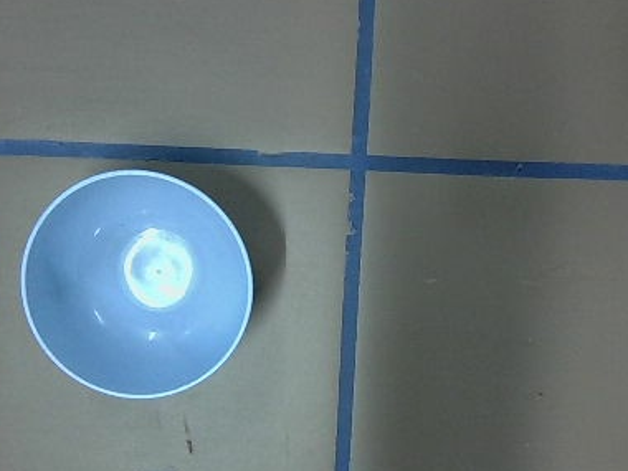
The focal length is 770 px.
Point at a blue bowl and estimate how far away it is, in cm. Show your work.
Location: (136, 270)
Opposite edges: (22, 284), (252, 284)
Span in the image = 252 − 22 = 230 px
Physical span ≈ 13.5 cm
Distance = focal length × physical span ÷ span in the image = 770 × 13.5 ÷ 230 = 45.2 cm
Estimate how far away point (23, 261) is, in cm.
44.7
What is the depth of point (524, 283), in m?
0.49
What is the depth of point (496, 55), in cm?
47.5
